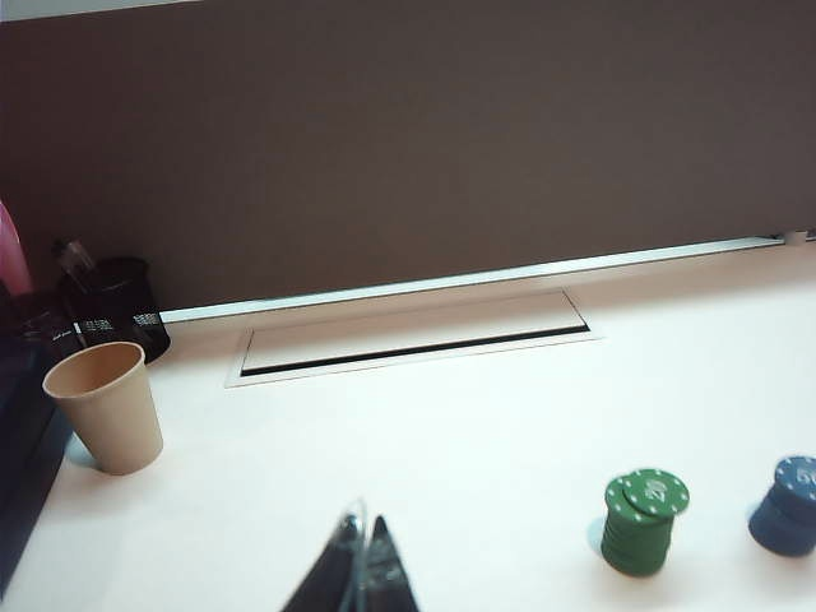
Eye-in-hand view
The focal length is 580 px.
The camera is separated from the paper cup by 452 mm.
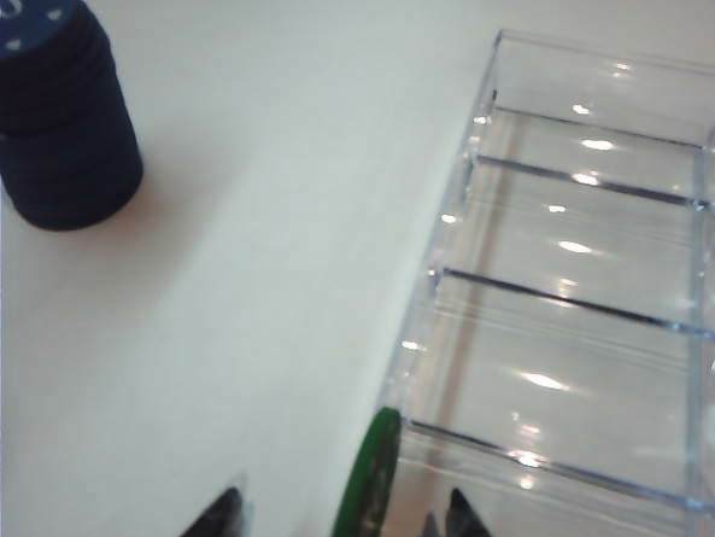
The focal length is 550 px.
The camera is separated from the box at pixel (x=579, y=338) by 145 mm.
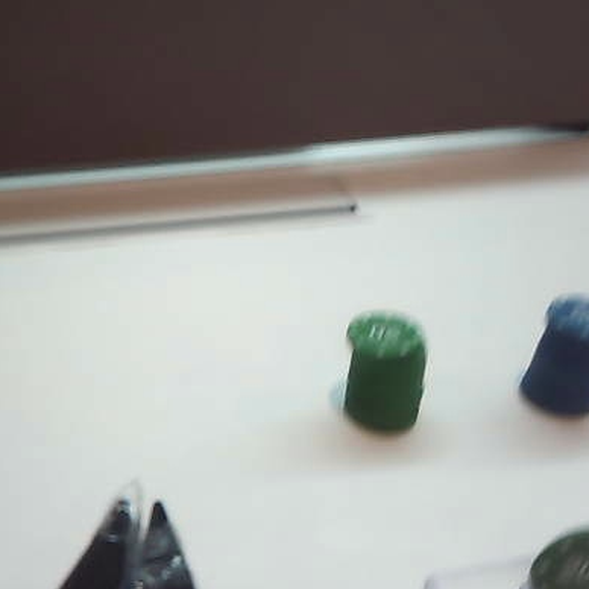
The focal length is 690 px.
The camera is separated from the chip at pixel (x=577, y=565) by 267 mm.
